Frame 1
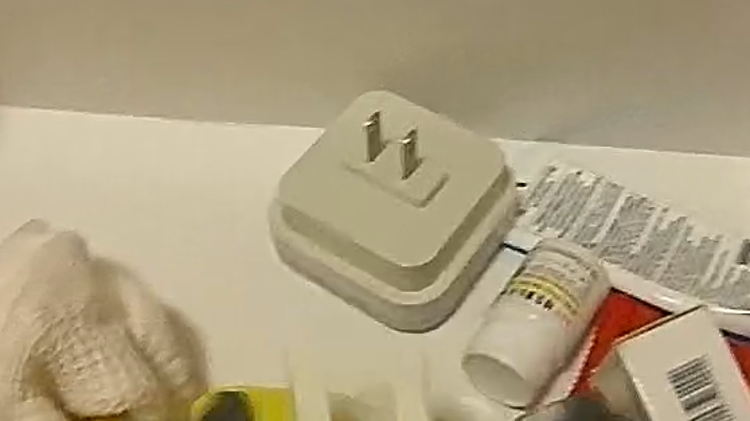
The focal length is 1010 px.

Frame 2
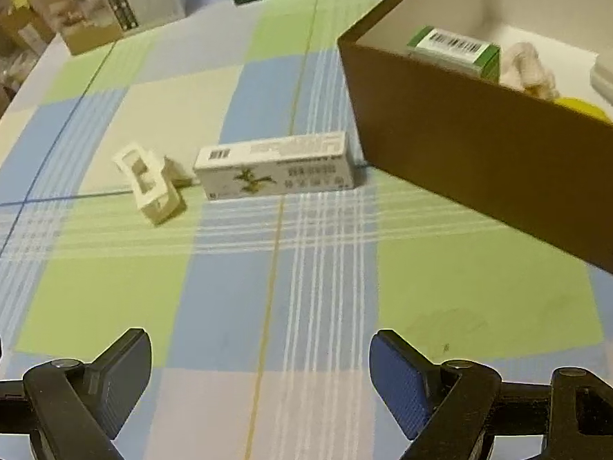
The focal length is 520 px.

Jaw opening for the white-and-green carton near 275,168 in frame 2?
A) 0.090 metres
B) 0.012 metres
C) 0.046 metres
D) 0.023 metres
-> C
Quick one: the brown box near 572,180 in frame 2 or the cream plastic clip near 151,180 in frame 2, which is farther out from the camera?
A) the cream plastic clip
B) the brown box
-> A
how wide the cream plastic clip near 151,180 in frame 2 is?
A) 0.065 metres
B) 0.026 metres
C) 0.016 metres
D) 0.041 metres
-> D
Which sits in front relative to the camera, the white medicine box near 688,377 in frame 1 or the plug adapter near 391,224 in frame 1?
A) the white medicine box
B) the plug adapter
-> A
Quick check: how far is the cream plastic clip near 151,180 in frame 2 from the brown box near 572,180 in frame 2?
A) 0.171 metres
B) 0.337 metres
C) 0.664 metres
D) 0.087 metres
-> B
